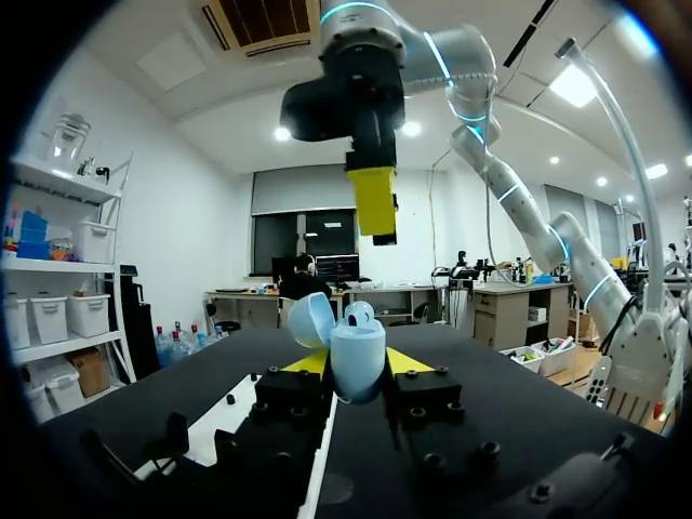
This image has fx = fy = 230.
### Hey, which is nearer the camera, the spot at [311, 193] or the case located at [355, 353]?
the case located at [355, 353]

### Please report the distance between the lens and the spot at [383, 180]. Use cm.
approximately 13.4 centimeters

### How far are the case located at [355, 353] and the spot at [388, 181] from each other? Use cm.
approximately 10.1 centimeters

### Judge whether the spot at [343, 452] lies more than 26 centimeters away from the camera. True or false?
false

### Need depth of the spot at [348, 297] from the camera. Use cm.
approximately 253.8 centimeters

